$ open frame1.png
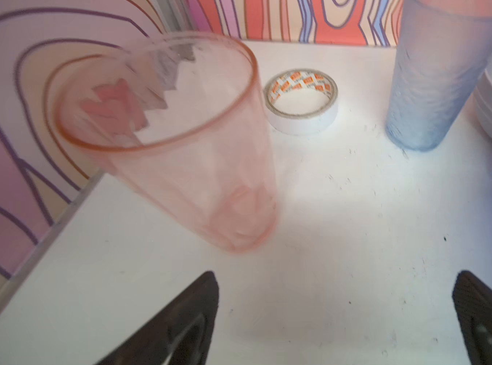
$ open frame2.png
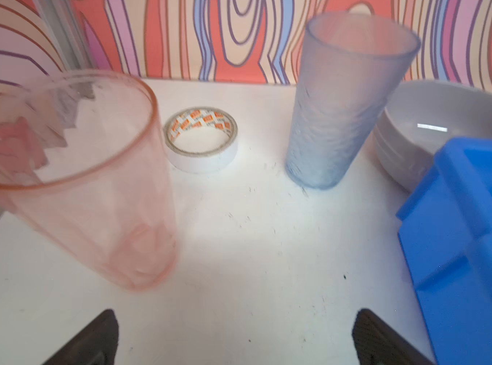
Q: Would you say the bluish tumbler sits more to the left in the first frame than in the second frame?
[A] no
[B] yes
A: A
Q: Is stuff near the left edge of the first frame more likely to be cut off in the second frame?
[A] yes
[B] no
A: A
